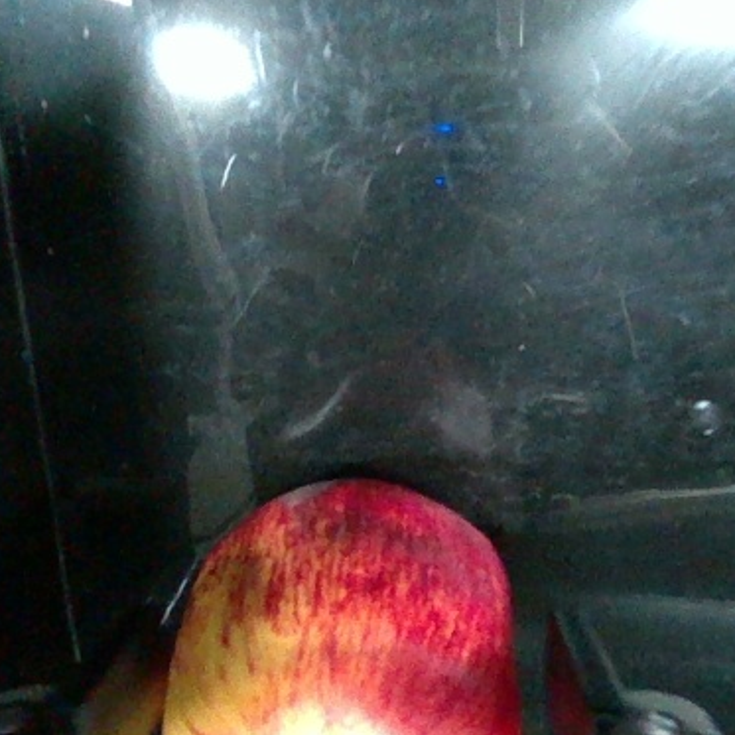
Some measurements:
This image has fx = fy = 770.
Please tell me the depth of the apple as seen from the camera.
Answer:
113 millimetres
